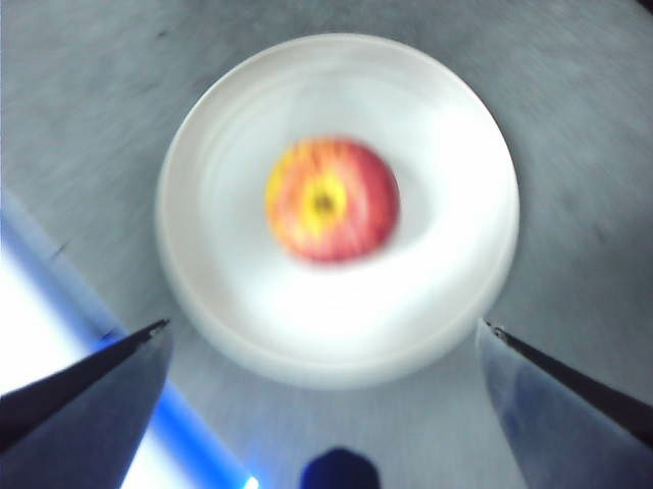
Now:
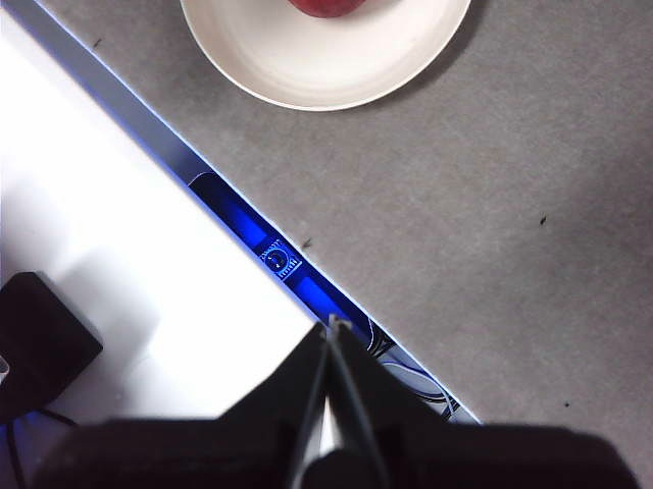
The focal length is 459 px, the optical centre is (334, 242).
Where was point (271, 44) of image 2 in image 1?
[268, 276]
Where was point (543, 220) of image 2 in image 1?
out of view
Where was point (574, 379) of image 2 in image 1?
out of view
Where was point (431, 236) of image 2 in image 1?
out of view
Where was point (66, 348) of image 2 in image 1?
out of view
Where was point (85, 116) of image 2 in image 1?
[34, 340]
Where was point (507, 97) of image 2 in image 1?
hidden
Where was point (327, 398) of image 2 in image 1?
on the gripper
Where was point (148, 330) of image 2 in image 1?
out of view
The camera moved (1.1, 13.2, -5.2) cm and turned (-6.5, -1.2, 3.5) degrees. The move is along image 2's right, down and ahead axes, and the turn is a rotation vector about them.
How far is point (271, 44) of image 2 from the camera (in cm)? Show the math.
Same point in image 1: (268, 276)
Lens distortion: small
Without the rotation = (268, 276) rotated by (6.5, 1.2, -3.5) degrees = (279, 228)
Disparity in y = 228 - 44 = 184 px
Pixels from centre = 228 - 242 = -14 px
Depth = (focal length * move down - pixels from centre * move ahead) / disparity = (459 * 13.2 - (-14) * (-5.2)) / 184 = (6058.8 - 72.8) / 184 = 5986 / 184 = 32.5 cm
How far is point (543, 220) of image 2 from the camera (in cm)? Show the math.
Same point in image 1: out of view, so can't triangulate
Depth ~ 31.2 cm
